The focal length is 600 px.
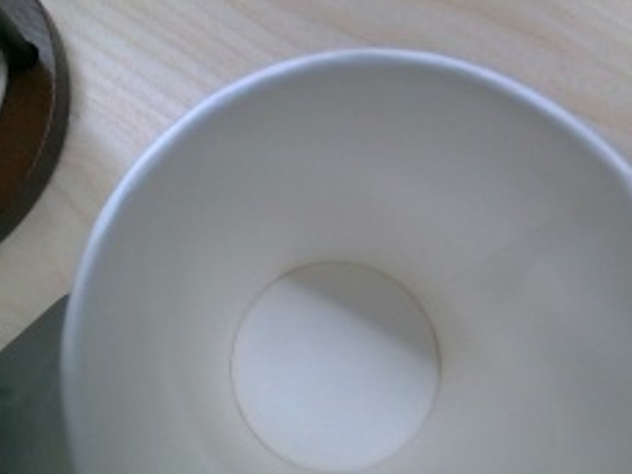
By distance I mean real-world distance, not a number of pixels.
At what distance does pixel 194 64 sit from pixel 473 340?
112 mm

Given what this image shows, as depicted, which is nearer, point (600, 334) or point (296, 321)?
point (600, 334)

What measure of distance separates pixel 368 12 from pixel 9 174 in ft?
0.35

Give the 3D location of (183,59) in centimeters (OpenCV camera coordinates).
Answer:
(-3.7, -5.0, 17.3)

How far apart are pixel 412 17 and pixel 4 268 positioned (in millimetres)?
134

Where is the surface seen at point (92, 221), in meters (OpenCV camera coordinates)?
(-0.060, -0.004, 0.162)

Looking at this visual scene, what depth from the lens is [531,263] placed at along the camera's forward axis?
0.09 m

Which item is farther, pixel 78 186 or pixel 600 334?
pixel 78 186

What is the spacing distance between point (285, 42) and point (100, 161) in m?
0.06

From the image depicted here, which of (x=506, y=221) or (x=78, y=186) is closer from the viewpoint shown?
(x=506, y=221)

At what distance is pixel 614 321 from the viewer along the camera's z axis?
7.7 centimetres

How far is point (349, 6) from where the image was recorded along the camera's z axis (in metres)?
0.18

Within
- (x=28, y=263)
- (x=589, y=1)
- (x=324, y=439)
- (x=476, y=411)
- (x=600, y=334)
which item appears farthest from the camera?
(x=589, y=1)

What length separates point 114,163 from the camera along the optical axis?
165mm

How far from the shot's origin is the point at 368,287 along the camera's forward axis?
13.5 centimetres

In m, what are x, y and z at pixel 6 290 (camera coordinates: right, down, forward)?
(-0.081, 0.014, 0.157)

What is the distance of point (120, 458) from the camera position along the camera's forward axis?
6.7cm

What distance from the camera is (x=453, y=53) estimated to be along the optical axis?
177 millimetres

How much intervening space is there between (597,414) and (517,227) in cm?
2.8

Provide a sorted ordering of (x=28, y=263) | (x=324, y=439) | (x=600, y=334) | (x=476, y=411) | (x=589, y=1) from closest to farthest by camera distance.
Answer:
(x=600, y=334) → (x=476, y=411) → (x=324, y=439) → (x=28, y=263) → (x=589, y=1)

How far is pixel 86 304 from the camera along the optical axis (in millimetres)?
66

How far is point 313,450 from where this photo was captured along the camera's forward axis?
12.1 cm

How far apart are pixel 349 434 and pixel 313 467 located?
1.0 cm
